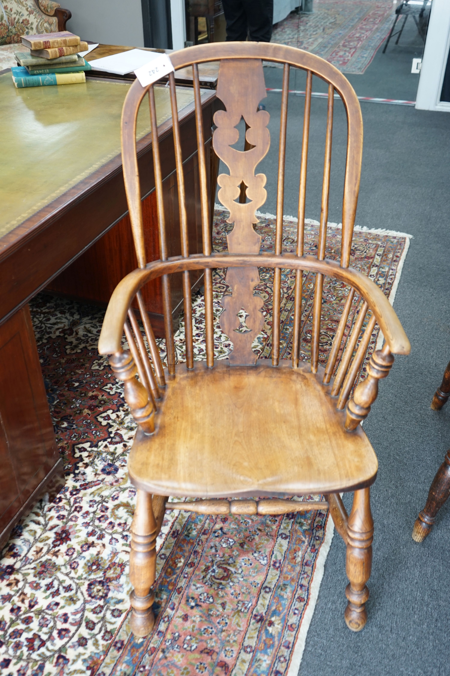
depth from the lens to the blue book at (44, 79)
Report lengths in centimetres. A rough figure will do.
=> 256 cm
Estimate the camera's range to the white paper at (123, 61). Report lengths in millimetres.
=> 2717 mm
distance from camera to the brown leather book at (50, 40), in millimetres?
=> 2472 mm
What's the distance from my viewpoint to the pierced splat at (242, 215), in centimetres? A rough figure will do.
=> 188 cm
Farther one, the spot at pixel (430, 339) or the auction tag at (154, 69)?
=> The spot at pixel (430, 339)
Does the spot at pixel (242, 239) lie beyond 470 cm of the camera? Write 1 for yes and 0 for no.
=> 0
